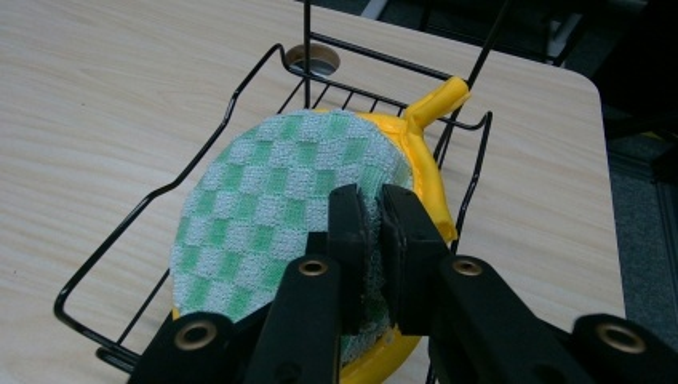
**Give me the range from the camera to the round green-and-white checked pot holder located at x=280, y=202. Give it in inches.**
It's 4.9 in away.

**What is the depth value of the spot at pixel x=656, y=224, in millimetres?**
I'd say 1007 mm.

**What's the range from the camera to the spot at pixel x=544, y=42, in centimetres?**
Somewhere near 141.2 cm.

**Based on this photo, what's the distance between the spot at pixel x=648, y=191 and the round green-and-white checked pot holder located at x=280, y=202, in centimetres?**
Somewhere around 136.8 cm.

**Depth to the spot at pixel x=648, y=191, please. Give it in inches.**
The spot at pixel x=648, y=191 sits about 42.2 in away.

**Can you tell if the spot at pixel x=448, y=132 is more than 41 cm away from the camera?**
Nope.

